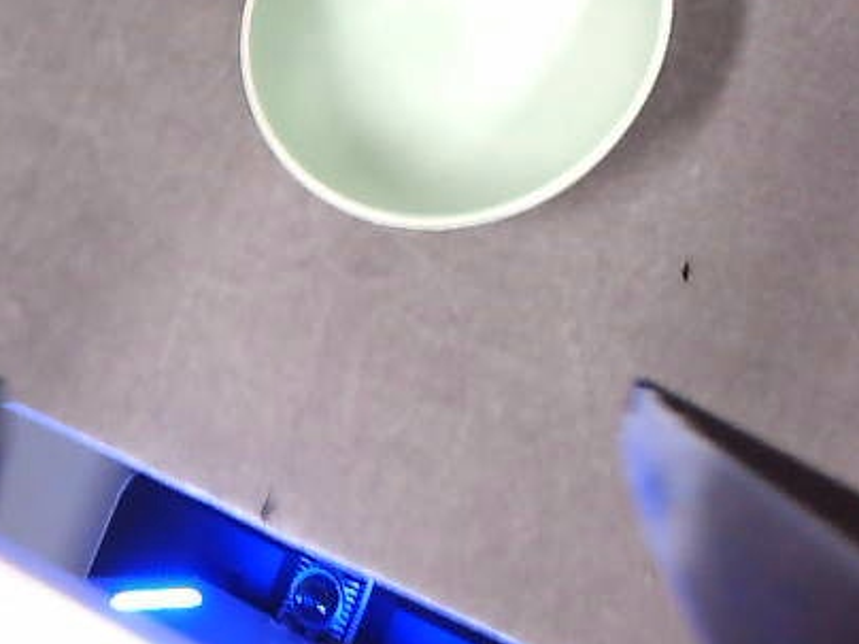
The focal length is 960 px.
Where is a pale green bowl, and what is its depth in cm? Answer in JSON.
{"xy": [458, 18], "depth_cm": 35.8}
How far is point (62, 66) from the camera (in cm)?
41.1
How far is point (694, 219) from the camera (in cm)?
31.7
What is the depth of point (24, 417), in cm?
37.8
